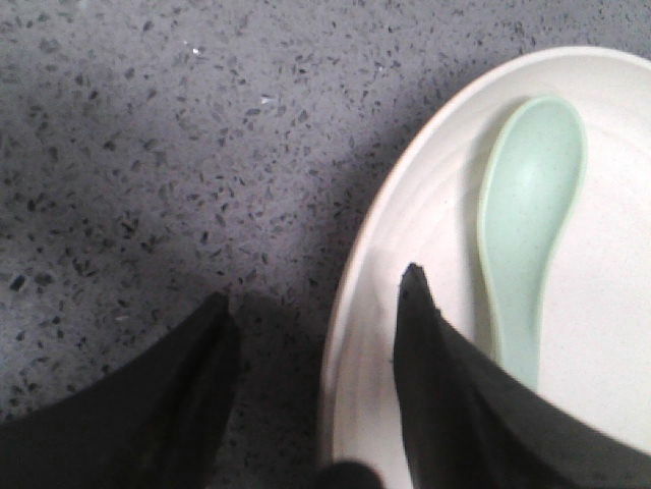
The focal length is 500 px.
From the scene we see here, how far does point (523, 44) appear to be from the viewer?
0.652ft

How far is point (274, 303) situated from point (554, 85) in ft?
0.384

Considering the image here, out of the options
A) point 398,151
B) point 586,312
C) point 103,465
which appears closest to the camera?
point 103,465

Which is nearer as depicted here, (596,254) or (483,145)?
(483,145)

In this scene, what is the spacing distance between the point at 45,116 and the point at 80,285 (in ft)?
0.136

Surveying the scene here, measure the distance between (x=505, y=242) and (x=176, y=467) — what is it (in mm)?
114

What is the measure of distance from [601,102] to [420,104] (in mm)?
68

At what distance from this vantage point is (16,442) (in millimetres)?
65

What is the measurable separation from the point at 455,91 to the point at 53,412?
15.6cm

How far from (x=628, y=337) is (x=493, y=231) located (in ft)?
0.283

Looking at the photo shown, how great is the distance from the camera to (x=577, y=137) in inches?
6.53

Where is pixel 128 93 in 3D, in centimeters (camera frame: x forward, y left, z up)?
(13.0, 5.1, 3.3)

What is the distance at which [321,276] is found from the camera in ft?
0.479

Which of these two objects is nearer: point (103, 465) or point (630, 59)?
point (103, 465)

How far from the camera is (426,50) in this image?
17.6 cm

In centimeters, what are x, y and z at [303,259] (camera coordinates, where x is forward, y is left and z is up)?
(14.4, 0.7, -1.1)

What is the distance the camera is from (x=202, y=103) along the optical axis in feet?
0.454

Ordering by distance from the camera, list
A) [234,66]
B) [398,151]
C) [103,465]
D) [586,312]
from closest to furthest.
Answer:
[103,465] < [234,66] < [398,151] < [586,312]

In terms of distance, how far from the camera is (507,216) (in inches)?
6.17

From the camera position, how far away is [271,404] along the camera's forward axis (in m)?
0.134

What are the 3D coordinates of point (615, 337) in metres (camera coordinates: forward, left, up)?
(0.192, -0.110, -0.044)

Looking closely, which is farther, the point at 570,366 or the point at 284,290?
the point at 570,366

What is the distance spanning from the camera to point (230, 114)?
141 mm
